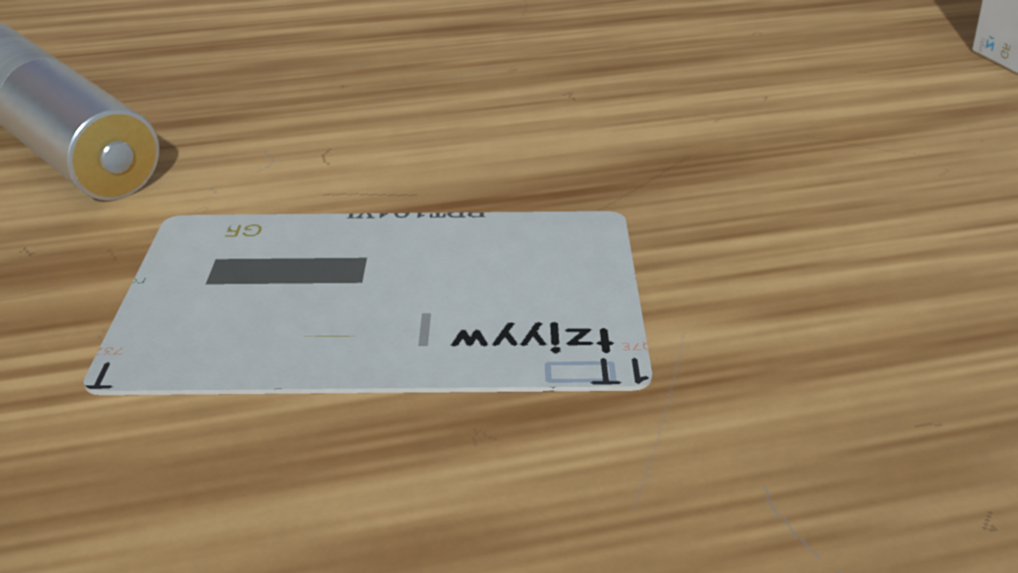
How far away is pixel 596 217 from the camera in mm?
220

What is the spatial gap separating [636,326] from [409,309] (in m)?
0.037

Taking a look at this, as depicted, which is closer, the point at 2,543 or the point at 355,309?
the point at 2,543

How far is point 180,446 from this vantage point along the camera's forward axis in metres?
0.167

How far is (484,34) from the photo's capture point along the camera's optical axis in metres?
0.303

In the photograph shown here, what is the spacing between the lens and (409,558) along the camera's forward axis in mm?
148

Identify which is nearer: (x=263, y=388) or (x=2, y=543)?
(x=2, y=543)

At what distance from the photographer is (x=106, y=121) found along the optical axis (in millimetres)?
221

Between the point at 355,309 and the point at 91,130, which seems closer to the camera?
the point at 355,309

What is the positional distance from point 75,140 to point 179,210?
22 millimetres

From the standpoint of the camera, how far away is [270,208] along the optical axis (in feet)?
0.741

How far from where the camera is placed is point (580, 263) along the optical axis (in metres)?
0.206

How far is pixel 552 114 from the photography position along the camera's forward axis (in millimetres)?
261

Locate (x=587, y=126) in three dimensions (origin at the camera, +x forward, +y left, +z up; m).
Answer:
(0.256, -0.017, 0.035)

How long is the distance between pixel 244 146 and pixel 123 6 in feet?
0.333

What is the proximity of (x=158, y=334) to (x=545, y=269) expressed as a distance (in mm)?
65

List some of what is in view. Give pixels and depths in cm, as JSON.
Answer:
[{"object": "card", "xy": [379, 306], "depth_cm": 19.5}]

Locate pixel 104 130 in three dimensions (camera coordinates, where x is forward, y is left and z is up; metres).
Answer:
(0.221, 0.076, 0.029)
